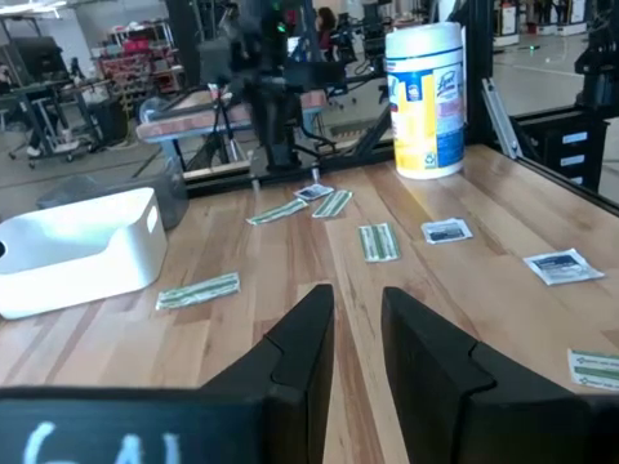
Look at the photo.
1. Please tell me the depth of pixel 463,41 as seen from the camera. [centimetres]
Roughly 57.6 cm from the viewpoint.
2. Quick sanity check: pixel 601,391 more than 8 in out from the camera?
yep
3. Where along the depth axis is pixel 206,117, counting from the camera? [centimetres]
168.8 cm or so.
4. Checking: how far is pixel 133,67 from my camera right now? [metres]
I'd say 4.731 m.
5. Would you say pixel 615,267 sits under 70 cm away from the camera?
yep
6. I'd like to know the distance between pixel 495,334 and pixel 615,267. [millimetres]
Best guess: 146 mm.
